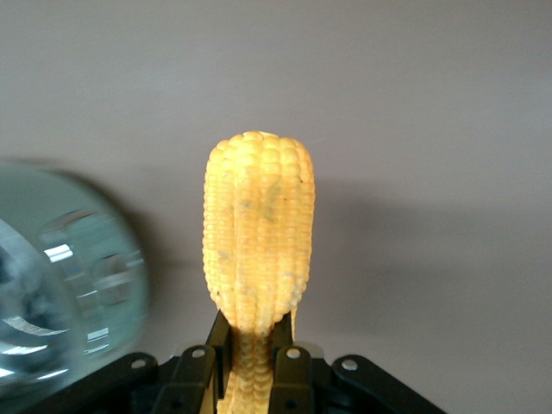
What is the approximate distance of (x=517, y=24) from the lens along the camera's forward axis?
310 millimetres

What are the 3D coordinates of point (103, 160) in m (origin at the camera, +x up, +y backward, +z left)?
(0.049, -0.341, 0.180)

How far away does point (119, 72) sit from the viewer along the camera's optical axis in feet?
1.07

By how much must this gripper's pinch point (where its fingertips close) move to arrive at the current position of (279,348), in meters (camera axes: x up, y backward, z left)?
(0.007, 0.039, -0.011)

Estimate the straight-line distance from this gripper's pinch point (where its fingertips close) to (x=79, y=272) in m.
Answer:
0.16

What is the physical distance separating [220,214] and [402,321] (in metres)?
0.30

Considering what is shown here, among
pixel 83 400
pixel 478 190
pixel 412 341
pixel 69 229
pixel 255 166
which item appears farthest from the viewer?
pixel 412 341

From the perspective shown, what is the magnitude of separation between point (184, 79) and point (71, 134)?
0.13 m

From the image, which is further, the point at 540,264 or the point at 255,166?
the point at 540,264

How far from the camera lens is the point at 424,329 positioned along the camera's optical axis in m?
0.37

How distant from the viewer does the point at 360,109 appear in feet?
1.07

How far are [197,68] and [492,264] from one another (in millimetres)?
365

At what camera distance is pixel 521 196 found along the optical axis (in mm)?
339

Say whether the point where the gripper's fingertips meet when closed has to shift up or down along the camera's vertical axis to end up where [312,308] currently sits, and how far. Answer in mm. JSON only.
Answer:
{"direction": "down", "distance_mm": 50}

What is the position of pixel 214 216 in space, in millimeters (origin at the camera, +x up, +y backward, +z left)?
(-3, -142, 27)

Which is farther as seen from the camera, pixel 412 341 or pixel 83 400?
pixel 412 341

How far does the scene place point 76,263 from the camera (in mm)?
248

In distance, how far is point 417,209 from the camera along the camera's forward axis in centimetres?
34.4

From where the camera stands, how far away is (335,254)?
355mm

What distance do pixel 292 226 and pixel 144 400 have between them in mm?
81

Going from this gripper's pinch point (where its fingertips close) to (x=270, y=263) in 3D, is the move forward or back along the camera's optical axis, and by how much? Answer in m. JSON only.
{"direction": "back", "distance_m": 0.024}

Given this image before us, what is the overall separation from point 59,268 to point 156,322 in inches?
6.46

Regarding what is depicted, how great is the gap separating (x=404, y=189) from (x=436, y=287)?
11.5 centimetres

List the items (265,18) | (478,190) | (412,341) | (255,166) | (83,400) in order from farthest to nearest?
(412,341) → (478,190) → (265,18) → (255,166) → (83,400)

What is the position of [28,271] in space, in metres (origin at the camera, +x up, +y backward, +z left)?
(-0.044, -0.231, 0.175)

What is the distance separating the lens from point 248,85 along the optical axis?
325 millimetres
